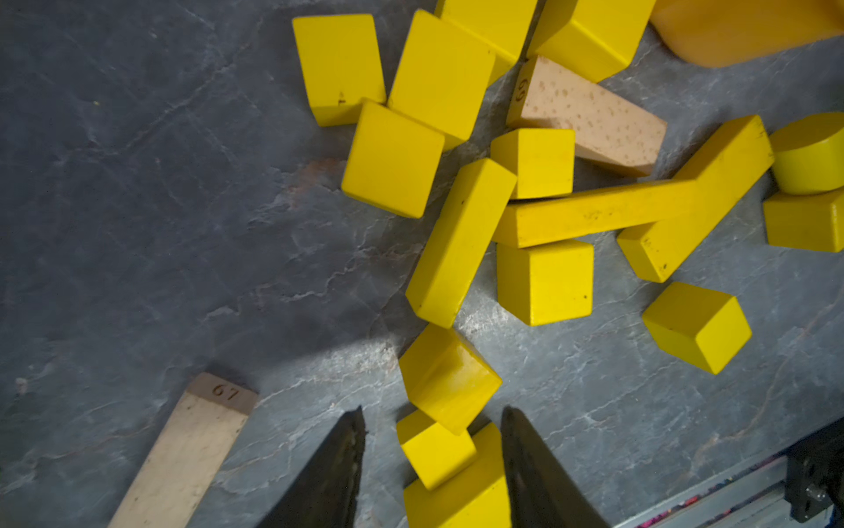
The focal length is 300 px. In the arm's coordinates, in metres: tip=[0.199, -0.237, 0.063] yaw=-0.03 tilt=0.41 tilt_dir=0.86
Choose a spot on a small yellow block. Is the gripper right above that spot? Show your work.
Small yellow block: pixel (452, 382)
Spot straight below the gripper: (409, 385)
Error right in the image ≈ 0.016 m
Error up in the image ≈ 0.001 m
Image right, in the arm's axes = (cos(yaw), sin(yaw)) = (cos(-0.03), sin(-0.03)) = (1.000, -0.030)
Image up, in the arm's axes = (-sin(yaw), cos(yaw)) = (0.030, 1.000)
Move = error right × image right + error up × image up = 0.016 × (1.000, -0.030) + 0.001 × (0.030, 1.000) = (0.016, 0.001) m
Target = tip + move = (0.199, -0.237) + (0.016, 0.001) = (0.215, -0.236) m
Distance to move = √(0.016² + 0.001²) = 0.016 m
Lined up (within 0.02 m)? 0.016 < 0.02, so yes
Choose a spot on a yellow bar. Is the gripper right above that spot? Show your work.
Yellow bar: pixel (616, 207)
Spot straight below the gripper: (409, 385)
Error right in the image ≈ 0.086 m
Error up in the image ≈ 0.066 m
Image right, in the arm's axes = (cos(yaw), sin(yaw)) = (cos(-0.03), sin(-0.03)) = (1.000, -0.030)
Image up, in the arm's axes = (-sin(yaw), cos(yaw)) = (0.030, 1.000)
Move = error right × image right + error up × image up = 0.086 × (1.000, -0.030) + 0.066 × (0.030, 1.000) = (0.088, 0.063) m
Target = tip + move = (0.199, -0.237) + (0.088, 0.063) = (0.287, -0.174) m
Distance to move = √(0.088² + 0.063²) = 0.108 m
Lined up (within 0.02 m)? 0.108 ≥ 0.02, so no
